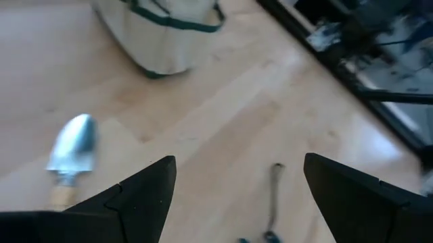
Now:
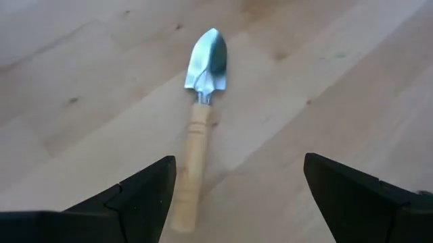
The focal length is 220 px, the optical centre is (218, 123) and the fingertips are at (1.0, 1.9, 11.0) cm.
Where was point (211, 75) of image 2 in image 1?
[76, 158]
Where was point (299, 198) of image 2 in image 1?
out of view
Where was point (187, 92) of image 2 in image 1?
[49, 174]
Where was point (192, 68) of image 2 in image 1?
[56, 151]
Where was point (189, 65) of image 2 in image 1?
[55, 148]
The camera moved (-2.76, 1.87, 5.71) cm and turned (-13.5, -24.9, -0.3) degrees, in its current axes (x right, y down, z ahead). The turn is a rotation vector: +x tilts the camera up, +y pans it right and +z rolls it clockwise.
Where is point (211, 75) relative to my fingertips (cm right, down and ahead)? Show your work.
Same point in image 1: (76, 158)
Lens distortion: small
Without the rotation = (76, 158) rotated by (13.5, 24.9, 0.3) degrees = (188, 103)
Parallax in y = 103 − 75 = 28 px
Pixels from centre = 103 − 123 = -20 px
Depth = (focal length × move down − pixels from centre × move ahead) / parallax = (220 × 1.87 − (-20) × 5.71) / 28 = (411.4 − (-114.2)) / 28 = 525.6 / 28 = 18.8 cm
Right of the camera = (x − centre x) × depth / focal length = (211 − 218) × 18.8 / 220 = -0.6 cm
Down from the camera = (y − centre y) × depth / focal length = (75 − 123) × 18.8 / 220 = -4.1 cm
From the fingertips = (right, down, depth) − fingertips = (-0.6, -4.1, 18.8) − (1.0, 1.9, 11.0) = (-1.6, -6.0, 7.8) cm
Would the fingertips close on that exact spot? no
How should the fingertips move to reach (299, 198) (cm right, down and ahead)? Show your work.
Same point in image 1: out of view, so can't triangulate
Depth by eye ≈ 16.7 cm
Right of the camera = (x − centre x) × depth / focal length = (299 − 218) × 16.7 / 220 = 6.1 cm
Down from the camera = (y − centre y) × depth / focal length = (198 − 123) × 16.7 / 220 = 5.7 cm
From the fingertips = (right, down, depth) − fingertips = (6.1, 5.7, 16.7) − (1.0, 1.9, 11.0) = (5.1, 3.8, 5.7) cm
Would the fingertips close on that exact spot? no
